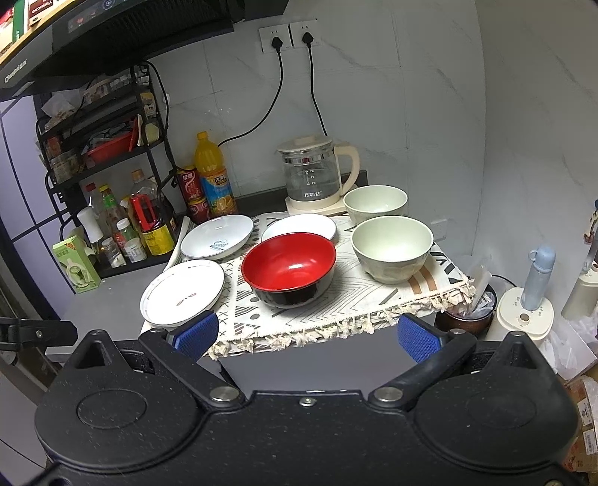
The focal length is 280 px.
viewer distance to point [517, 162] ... 749 mm.
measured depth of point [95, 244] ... 649 mm.
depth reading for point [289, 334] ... 449 mm.
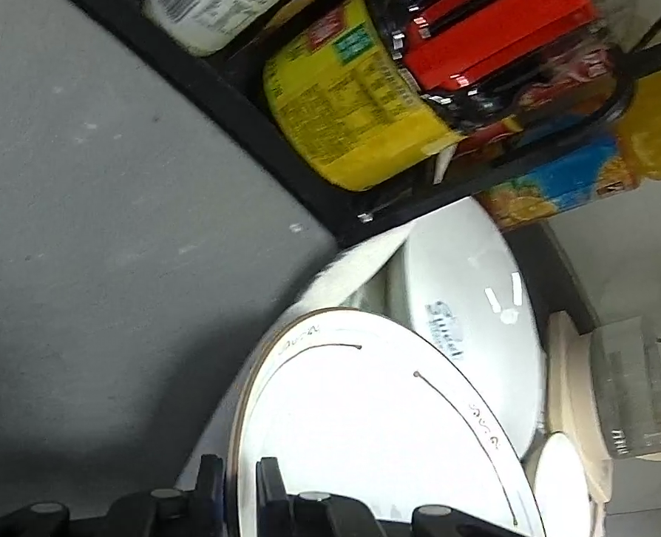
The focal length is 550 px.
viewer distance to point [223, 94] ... 267 mm.
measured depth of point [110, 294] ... 209 mm.
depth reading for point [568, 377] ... 524 mm.
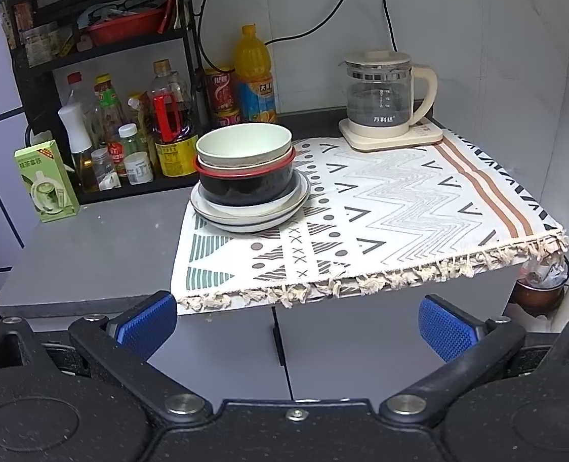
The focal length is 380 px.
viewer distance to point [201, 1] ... 703 mm.
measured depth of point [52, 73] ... 725 mm.
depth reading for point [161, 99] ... 641 mm.
